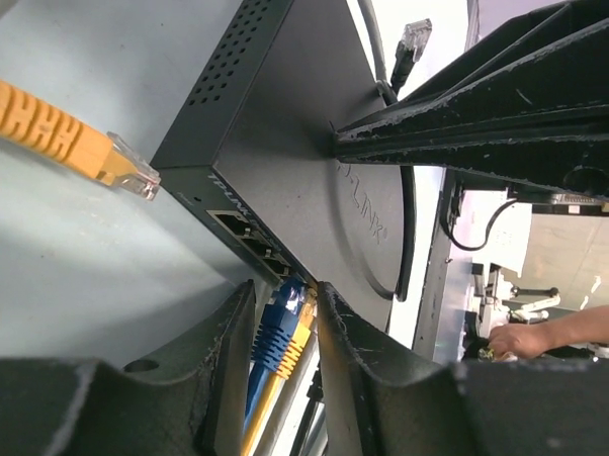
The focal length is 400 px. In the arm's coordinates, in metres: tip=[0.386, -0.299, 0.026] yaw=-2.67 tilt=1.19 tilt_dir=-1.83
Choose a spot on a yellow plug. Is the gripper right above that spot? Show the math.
Yellow plug: at (292, 350)
Going straight down, the gripper lands at: (283, 292)
Offset right in the image ≈ 0.007 m
Offset up in the image ≈ -0.025 m
Image right, in the arm's axes = (cos(yaw), sin(yaw)) = (cos(-2.67), sin(-2.67)) = (-0.891, -0.454)
Image up, in the arm's axes = (-sin(yaw), cos(yaw)) = (0.454, -0.891)
Move = offset right × image right + offset up × image up = 0.007 × (-0.891, -0.454) + (-0.025) × (0.454, -0.891) = (-0.018, 0.019) m
Goal = tip + move = (0.386, -0.299) + (-0.018, 0.019) = (0.368, -0.280) m
Length of the move = √((-0.018)² + 0.019²) = 0.026 m
Lined up (within 0.02 m)? 0.026 ≥ 0.02, so no
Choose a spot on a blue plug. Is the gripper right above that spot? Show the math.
Blue plug: at (283, 318)
Going straight down, the gripper lands at: (283, 292)
Offset right in the image ≈ -0.002 m
Offset up in the image ≈ -0.010 m
Image right, in the arm's axes = (cos(yaw), sin(yaw)) = (cos(-2.67), sin(-2.67)) = (-0.891, -0.454)
Image up, in the arm's axes = (-sin(yaw), cos(yaw)) = (0.454, -0.891)
Move = offset right × image right + offset up × image up = -0.002 × (-0.891, -0.454) + (-0.010) × (0.454, -0.891) = (-0.003, 0.010) m
Goal = tip + move = (0.386, -0.299) + (-0.003, 0.010) = (0.383, -0.289) m
Length of the move = √((-0.003)² + 0.010²) = 0.010 m
Lined up (within 0.02 m)? 0.010 < 0.02, so yes
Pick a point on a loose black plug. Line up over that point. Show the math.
Loose black plug: at (407, 51)
Going straight down, the gripper lands at: (283, 292)
Offset right in the image ≈ 0.078 m
Offset up in the image ≈ 0.107 m
Image right, in the arm's axes = (cos(yaw), sin(yaw)) = (cos(-2.67), sin(-2.67)) = (-0.891, -0.454)
Image up, in the arm's axes = (-sin(yaw), cos(yaw)) = (0.454, -0.891)
Move = offset right × image right + offset up × image up = 0.078 × (-0.891, -0.454) + 0.107 × (0.454, -0.891) = (-0.021, -0.131) m
Goal = tip + move = (0.386, -0.299) + (-0.021, -0.131) = (0.365, -0.430) m
Length of the move = √((-0.021)² + (-0.131)²) = 0.133 m
Lined up already (within 0.02 m)? 0.133 ≥ 0.02, so no
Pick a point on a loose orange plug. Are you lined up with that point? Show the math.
Loose orange plug: at (63, 137)
Going straight down, the gripper lands at: (283, 292)
Offset right in the image ≈ -0.081 m
Offset up in the image ≈ 0.047 m
Image right, in the arm's axes = (cos(yaw), sin(yaw)) = (cos(-2.67), sin(-2.67)) = (-0.891, -0.454)
Image up, in the arm's axes = (-sin(yaw), cos(yaw)) = (0.454, -0.891)
Move = offset right × image right + offset up × image up = -0.081 × (-0.891, -0.454) + 0.047 × (0.454, -0.891) = (0.094, -0.005) m
Goal = tip + move = (0.386, -0.299) + (0.094, -0.005) = (0.480, -0.304) m
Length of the move = √(0.094² + (-0.005)²) = 0.094 m
Lined up (within 0.02 m)? 0.094 ≥ 0.02, so no
